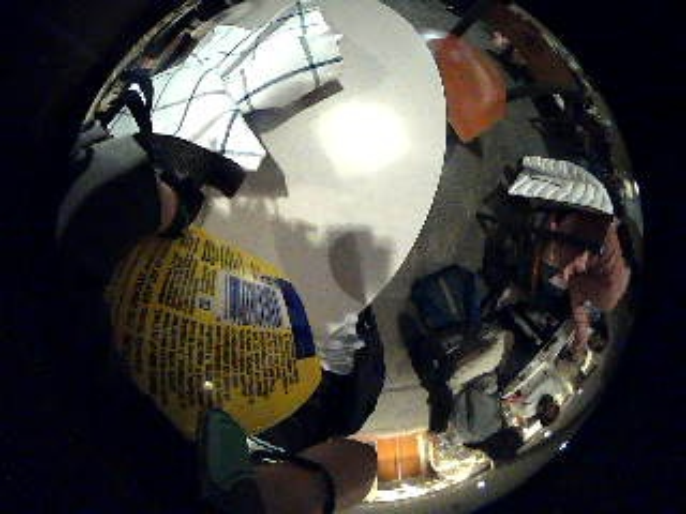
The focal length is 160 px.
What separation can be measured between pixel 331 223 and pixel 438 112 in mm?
150

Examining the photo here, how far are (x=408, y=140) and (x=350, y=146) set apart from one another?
52 mm

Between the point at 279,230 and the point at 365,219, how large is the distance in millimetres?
87

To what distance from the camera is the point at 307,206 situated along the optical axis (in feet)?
0.488

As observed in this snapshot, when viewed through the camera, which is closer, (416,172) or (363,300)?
(416,172)

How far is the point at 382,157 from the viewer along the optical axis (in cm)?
12.9

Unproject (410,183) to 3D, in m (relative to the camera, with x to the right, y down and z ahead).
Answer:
(0.056, -0.058, 0.133)

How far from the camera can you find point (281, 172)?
138 mm

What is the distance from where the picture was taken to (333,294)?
0.590 ft

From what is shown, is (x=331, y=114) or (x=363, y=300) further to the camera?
(x=363, y=300)

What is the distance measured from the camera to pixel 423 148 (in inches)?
4.78

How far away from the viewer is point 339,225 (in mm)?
153

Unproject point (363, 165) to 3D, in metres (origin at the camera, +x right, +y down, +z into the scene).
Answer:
(0.013, -0.072, 0.133)

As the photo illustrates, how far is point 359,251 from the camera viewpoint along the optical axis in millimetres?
160

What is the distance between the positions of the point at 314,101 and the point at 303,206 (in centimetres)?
10.2

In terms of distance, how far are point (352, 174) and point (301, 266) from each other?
108 mm

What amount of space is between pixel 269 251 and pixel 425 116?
20.8cm

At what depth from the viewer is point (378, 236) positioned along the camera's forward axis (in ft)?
0.494

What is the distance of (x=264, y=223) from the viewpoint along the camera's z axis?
0.157m

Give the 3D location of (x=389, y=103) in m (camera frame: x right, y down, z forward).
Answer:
(0.036, -0.129, 0.110)

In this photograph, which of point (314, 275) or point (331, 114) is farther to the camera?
point (314, 275)
